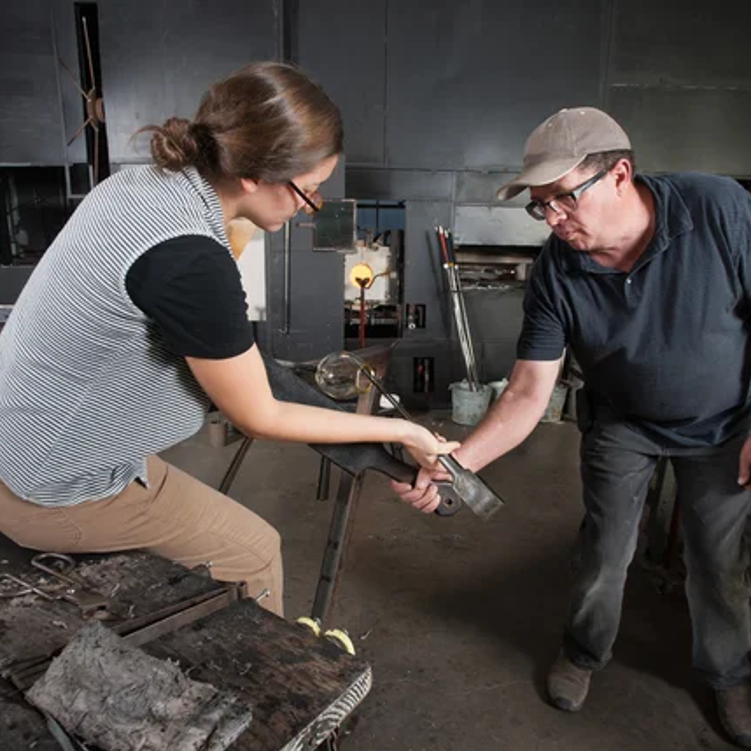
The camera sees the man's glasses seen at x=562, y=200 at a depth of one hundred thirty-eight centimetres.
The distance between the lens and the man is one hundred forty-nine centimetres.
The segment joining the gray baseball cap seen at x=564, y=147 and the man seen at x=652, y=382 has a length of fifty-three centimetres.
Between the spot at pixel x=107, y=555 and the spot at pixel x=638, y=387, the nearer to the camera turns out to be the spot at pixel x=107, y=555.
